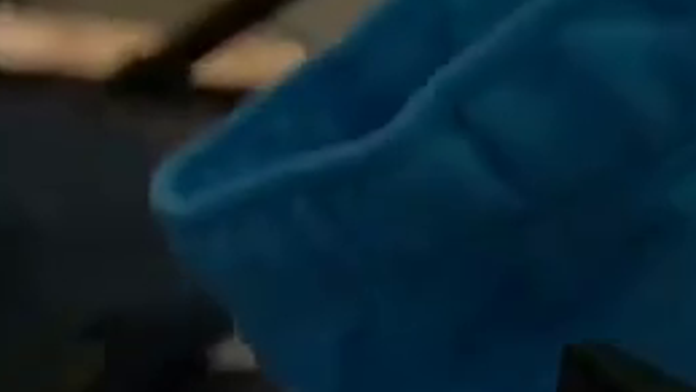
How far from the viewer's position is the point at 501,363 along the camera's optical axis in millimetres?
132

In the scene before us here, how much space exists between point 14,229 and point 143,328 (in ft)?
0.214

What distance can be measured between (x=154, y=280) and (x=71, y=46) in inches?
13.46

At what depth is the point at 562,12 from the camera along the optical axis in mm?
117

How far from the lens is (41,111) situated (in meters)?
0.408

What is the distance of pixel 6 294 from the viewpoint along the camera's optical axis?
310mm

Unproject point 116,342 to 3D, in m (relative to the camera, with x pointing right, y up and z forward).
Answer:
(-0.083, -0.053, 0.306)

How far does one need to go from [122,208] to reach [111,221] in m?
0.011

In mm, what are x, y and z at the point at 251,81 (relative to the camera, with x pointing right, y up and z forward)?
(-72, 84, 642)

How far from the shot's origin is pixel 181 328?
0.322m

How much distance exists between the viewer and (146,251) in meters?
0.339

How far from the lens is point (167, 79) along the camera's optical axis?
550mm

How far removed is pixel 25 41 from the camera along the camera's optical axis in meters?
0.598

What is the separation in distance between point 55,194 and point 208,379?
0.321 feet

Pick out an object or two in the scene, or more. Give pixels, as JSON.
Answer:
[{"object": "cloth", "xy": [681, 202]}]
